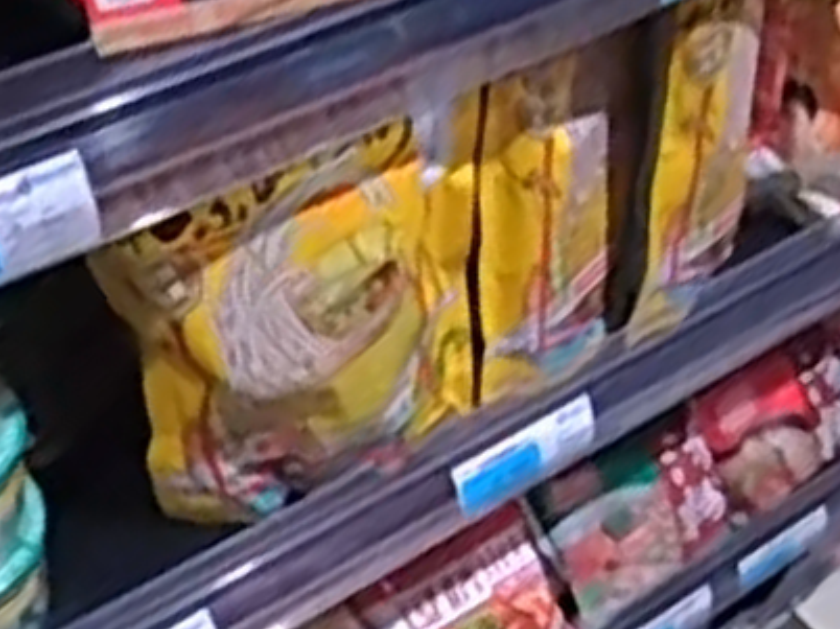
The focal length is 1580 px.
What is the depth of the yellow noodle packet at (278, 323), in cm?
74.6
